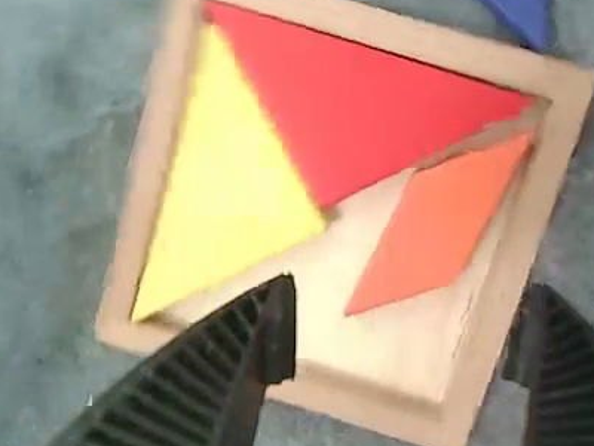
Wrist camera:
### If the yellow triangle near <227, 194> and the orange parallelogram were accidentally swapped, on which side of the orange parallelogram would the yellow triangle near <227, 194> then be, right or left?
right

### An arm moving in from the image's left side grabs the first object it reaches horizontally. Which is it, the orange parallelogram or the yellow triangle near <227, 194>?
the yellow triangle

